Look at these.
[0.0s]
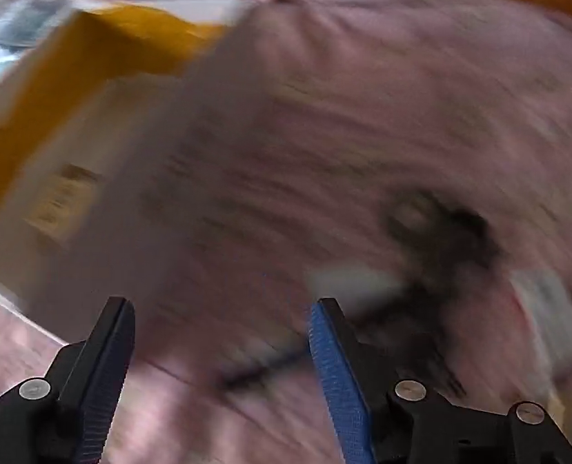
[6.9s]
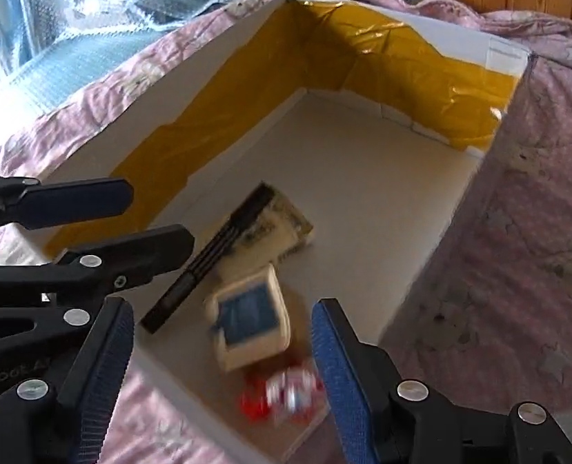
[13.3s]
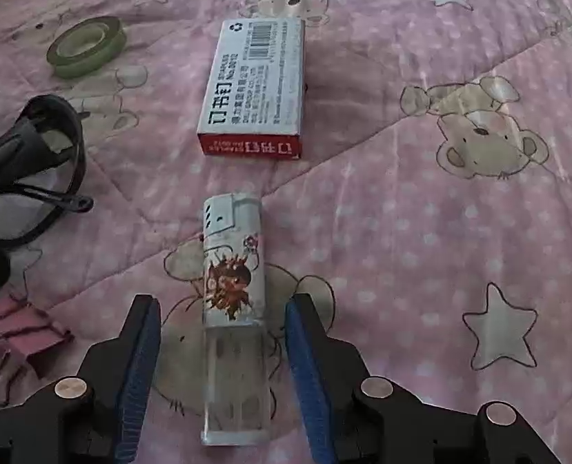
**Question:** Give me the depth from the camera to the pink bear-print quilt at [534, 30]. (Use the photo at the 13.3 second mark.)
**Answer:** The depth is 0.193 m.

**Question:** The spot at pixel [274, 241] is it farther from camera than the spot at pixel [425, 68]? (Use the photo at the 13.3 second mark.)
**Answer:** No.

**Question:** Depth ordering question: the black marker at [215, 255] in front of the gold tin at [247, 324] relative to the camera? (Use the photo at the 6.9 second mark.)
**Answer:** No.

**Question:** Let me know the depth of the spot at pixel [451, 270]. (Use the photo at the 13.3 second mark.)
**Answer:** Roughly 0.132 m.

